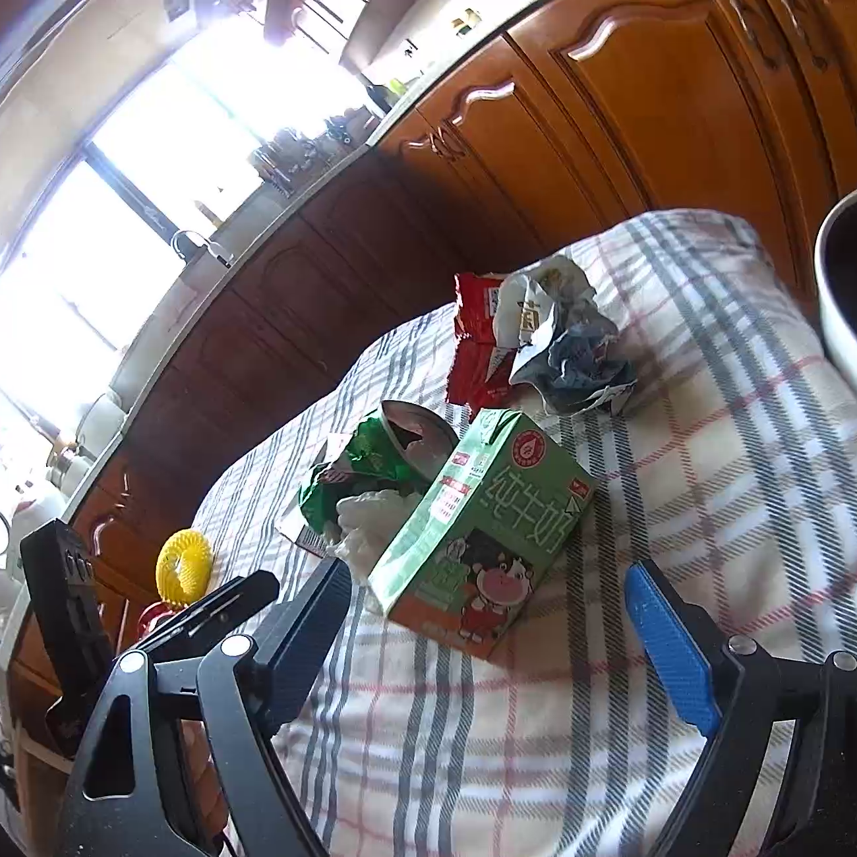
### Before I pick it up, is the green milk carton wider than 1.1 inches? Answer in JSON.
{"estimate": true}

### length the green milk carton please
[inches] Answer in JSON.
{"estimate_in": 3.2}

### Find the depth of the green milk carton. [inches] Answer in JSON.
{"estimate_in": 5.3}

